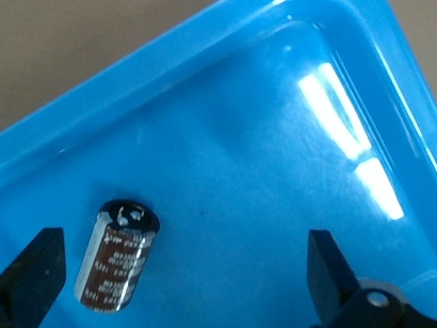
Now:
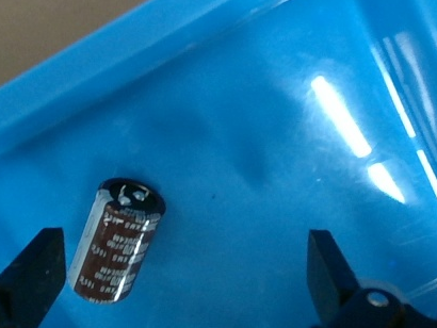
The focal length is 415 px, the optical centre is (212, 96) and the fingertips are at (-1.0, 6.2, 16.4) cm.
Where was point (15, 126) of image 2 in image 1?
[24, 159]
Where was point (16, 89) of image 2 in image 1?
[25, 128]
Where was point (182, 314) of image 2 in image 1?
[178, 319]
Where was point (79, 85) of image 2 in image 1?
[80, 123]
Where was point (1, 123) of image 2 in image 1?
[12, 156]
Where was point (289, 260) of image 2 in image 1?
[274, 267]
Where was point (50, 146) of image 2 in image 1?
[54, 172]
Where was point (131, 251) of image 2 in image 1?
[130, 266]
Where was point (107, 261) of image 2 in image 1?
[109, 275]
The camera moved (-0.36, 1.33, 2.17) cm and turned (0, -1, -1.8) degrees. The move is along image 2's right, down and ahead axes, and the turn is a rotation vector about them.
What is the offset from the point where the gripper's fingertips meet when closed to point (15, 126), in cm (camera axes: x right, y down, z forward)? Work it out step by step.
Match in image 1: (24, 159)
Lens distortion: small
With the camera's turn undone = (24, 159) rotated by (0, 1, 1.8) degrees = (31, 153)
Shift in y = 153 − 126 = 27 px
Pixels from centre = 153 − 96 = 57 px
Depth = (focal length × move down − pixels from centre × move ahead) / shift = (415 × 1.33 − 57 × 2.17) / 27 = (551.95 − 123.69) / 27 = 428.26 / 27 = 15.9 cm
Right of the camera = (x − centre x) × depth / focal length = (15 − 212) × 15.9 / 415 = -7.5 cm
Down from the camera = (y − centre y) × depth / focal length = (126 − 96) × 15.9 / 415 = 1.1 cm
Offset = (right, down, depth) − fingertips = (-7.5, 1.1, 15.9) − (-1.0, 6.2, 16.4) = (-6.5, -5.1, -0.5) cm
Between the fingers? no
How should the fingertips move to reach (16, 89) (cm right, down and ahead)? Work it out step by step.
Match in image 1: (25, 128)
Lens distortion: small
With the camera's turn undone = (25, 128) rotated by (0, 1, 1.8) degrees = (33, 122)
Shift in y = 122 − 89 = 33 px
Pixels from centre = 122 − 96 = 26 px
Depth = (focal length × move down − pixels from centre × move ahead) / shift = (415 × 1.33 − 26 × 2.17) / 33 = (551.95 − 56.42) / 33 = 495.53 / 33 = 15.0 cm
Right of the camera = (x − centre x) × depth / focal length = (16 − 212) × 15.0 / 415 = -7.1 cm
Down from the camera = (y − centre y) × depth / focal length = (89 − 96) × 15.0 / 415 = -0.3 cm
Offset = (right, down, depth) − fingertips = (-7.1, -0.3, 15.0) − (-1.0, 6.2, 16.4) = (-6.1, -6.5, -1.4) cm
Between the fingers? no
